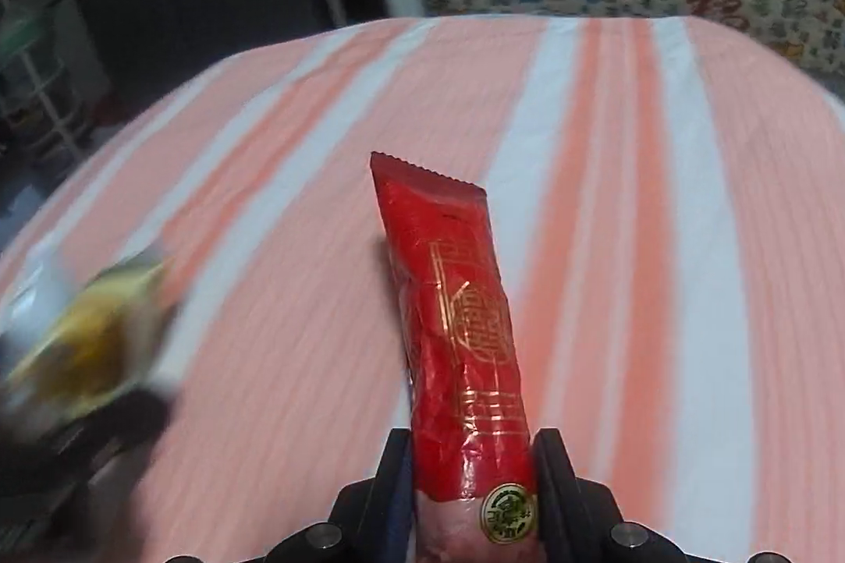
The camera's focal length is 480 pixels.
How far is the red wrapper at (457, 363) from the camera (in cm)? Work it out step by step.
Physical span ≈ 2.8 cm
Endpoints: (407, 368), (517, 358)
Apparent span = √((517 - 407)² + (368 - 358)²) = 110 px
Distance = focal length · physical span / apparent span = 480 · 2.8 / 110 = 12.2 cm
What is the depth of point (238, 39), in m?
0.87
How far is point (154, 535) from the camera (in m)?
0.12
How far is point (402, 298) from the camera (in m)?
0.13
